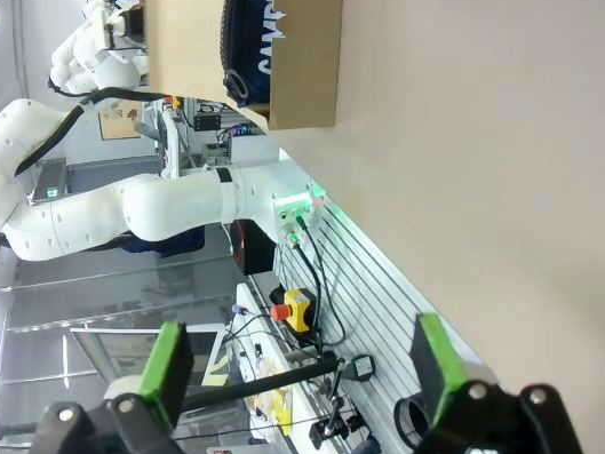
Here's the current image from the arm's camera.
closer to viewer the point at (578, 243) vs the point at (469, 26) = The point at (578, 243)
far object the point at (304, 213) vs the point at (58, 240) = The point at (304, 213)
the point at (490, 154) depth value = 29 cm
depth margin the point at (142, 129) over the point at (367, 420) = 220 cm
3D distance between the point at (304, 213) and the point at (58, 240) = 51 cm
